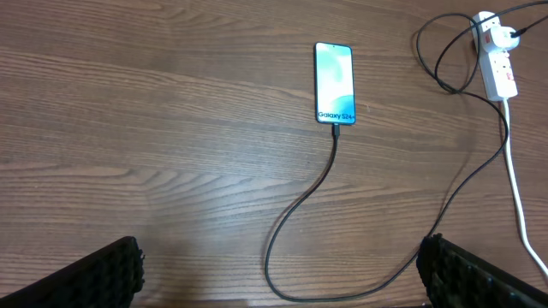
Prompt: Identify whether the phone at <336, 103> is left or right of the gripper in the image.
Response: Right

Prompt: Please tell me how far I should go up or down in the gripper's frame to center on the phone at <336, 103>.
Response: Down 6.7 cm

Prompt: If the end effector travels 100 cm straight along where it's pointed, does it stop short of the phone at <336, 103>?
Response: No

